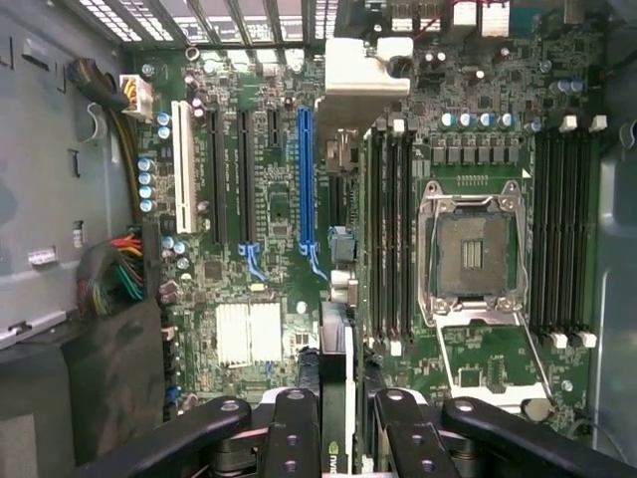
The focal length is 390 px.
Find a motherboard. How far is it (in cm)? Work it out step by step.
Location: (448, 233)
Opposite edges: (159, 227), (595, 222)
Size in the image = sqrt((595 - 159)^2 + (227 - 222)^2) = 436 px
True size: about 30.6 cm
Distance = focal length * true size / size in the image = 390 * 30.6 / 436 = 27.4 cm
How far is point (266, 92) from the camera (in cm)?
26.5
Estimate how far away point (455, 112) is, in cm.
26.8
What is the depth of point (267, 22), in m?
0.230
